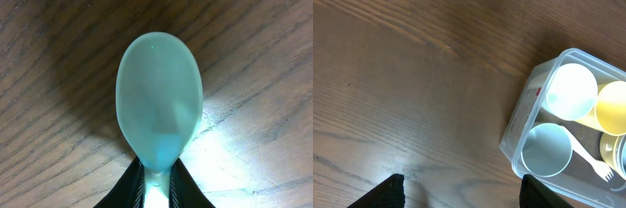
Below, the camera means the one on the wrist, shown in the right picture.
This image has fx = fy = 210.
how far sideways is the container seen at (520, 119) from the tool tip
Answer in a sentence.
The left-right offset of the container seen at (520, 119) with respect to the end effector is 9.2 cm right.
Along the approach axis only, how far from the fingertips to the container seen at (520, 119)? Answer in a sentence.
The along-axis distance from the fingertips to the container seen at (520, 119) works out to 19.7 cm.
